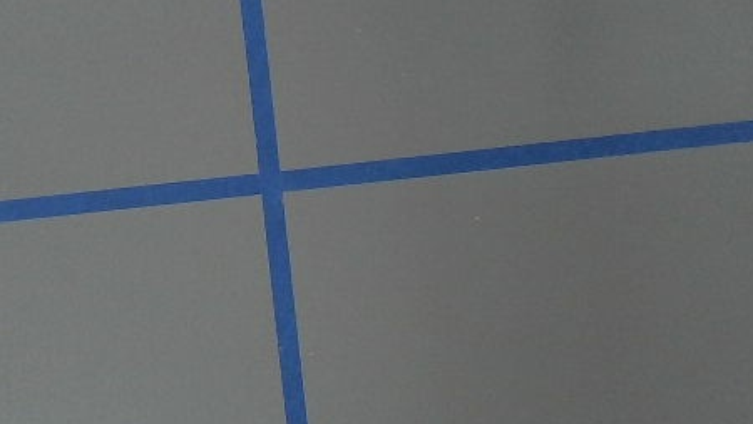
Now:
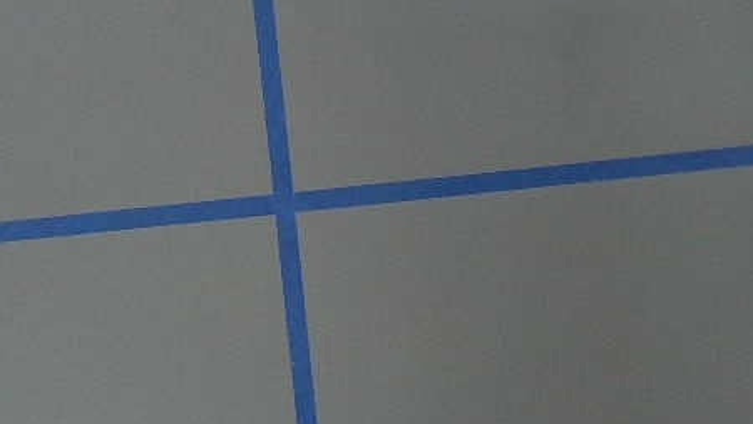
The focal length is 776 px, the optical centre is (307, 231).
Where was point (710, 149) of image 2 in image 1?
[715, 124]
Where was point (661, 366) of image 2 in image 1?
[663, 349]
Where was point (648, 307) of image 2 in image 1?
[650, 288]
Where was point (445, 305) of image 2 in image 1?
[439, 288]
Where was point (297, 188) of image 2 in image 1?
[283, 167]
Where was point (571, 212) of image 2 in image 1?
[570, 190]
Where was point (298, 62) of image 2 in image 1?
[284, 35]
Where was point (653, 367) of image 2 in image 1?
[654, 351]
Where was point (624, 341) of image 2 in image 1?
[625, 323]
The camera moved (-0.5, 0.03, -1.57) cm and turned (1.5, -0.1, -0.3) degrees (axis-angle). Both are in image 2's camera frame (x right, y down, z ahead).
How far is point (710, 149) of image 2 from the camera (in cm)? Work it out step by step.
In image 1: (715, 124)
Lens distortion: small
Corrected for the turn = (715, 124) rotated by (-1.5, 0.1, 0.3) degrees = (716, 147)
Disparity in x = 716 − 710 = 6 px, too small to triangulate
Depth by eye ≈ 38.7 cm
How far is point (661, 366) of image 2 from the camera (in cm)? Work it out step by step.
In image 1: (663, 349)
Lens distortion: small
Corrected for the turn = (663, 349) rotated by (-1.5, 0.1, 0.3) degrees = (666, 372)
Disparity in y = 372 − 366 = 6 px, too small to triangulate
Depth by eye ≈ 38.9 cm
